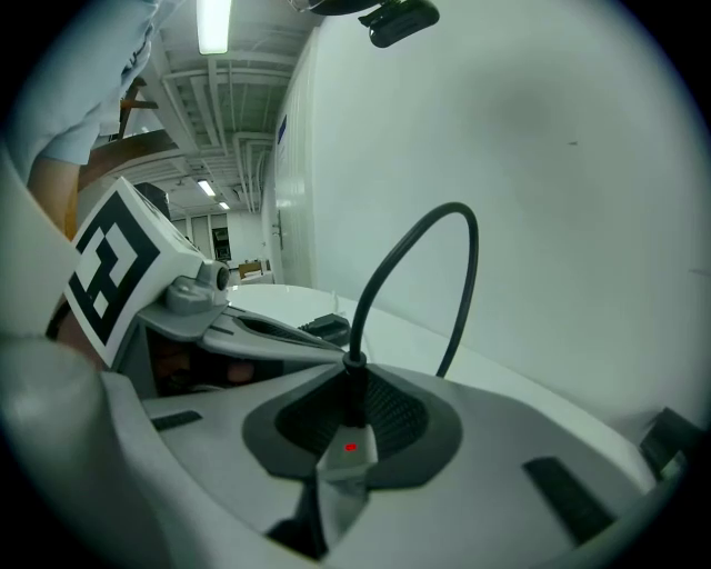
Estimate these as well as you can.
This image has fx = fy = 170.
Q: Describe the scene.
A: A fisheye view looks along a gray gripper holding a black cable above a white surface beside a pale wall. Another gripper-like device with a black-and-white marker cube is on the left, near a person's arm. Behind it, a room with ceiling lights and exposed pipes stretches into the distance.
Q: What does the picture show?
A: A gray gripper holds a black cable over a white table next to a plain wall, with a second device and a person at the left.
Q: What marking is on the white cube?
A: It has a black-and-white square marker pattern.
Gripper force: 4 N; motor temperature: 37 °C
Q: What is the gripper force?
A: 4 N
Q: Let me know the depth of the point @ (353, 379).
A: approx. 4 inches
